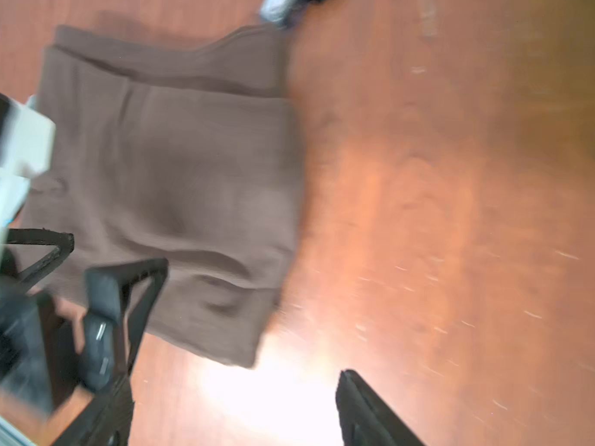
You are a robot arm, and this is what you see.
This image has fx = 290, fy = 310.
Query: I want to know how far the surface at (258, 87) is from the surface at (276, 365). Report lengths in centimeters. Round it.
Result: 24 centimetres
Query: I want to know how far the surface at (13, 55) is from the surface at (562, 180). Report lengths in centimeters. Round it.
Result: 63 centimetres
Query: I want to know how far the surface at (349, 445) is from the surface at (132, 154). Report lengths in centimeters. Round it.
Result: 32 centimetres
